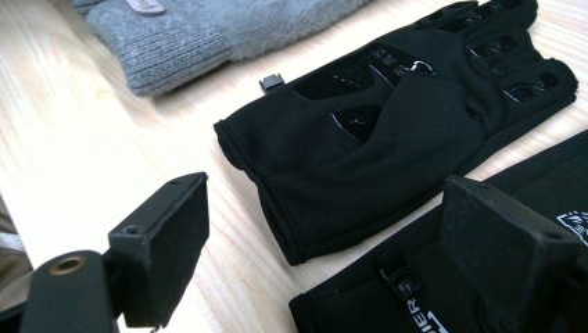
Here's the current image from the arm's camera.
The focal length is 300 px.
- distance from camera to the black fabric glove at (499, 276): 6.8 cm
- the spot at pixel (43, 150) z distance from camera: 16.9 cm
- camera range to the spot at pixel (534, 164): 13.6 cm
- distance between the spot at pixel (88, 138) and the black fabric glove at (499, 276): 20.0 cm
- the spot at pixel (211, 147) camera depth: 16.4 cm
